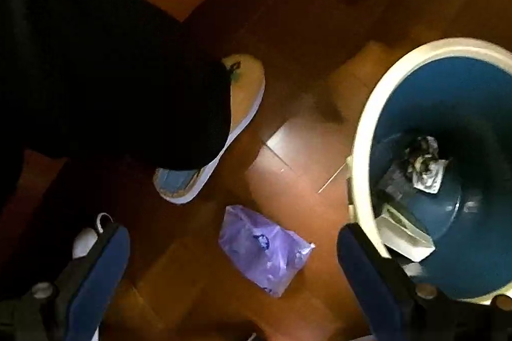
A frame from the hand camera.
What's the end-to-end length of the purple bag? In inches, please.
5.3
